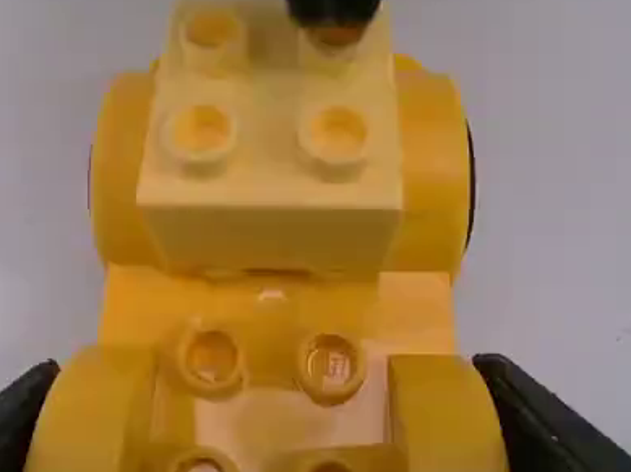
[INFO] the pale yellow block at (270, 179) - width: 3.3 centimetres
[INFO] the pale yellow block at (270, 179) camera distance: 8.0 centimetres
